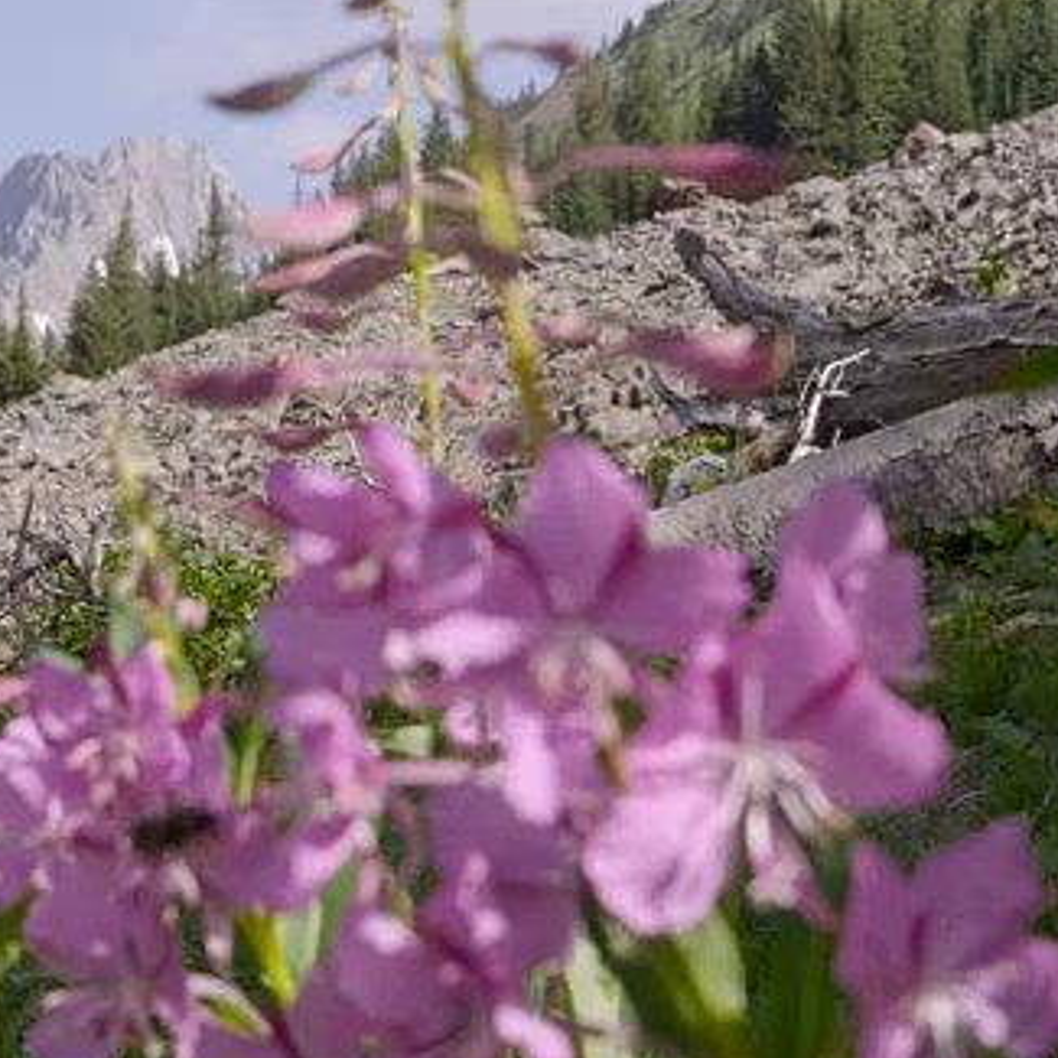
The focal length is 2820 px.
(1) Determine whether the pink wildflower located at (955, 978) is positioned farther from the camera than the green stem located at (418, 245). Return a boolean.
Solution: False
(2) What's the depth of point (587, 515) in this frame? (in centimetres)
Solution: 26.9 centimetres or so.
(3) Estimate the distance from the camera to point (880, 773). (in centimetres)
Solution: Roughly 26.5 centimetres from the viewpoint.
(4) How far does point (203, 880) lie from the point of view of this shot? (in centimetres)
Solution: It's roughly 30.1 centimetres from the lens.
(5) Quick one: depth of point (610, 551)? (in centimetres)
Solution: Approximately 26.9 centimetres.
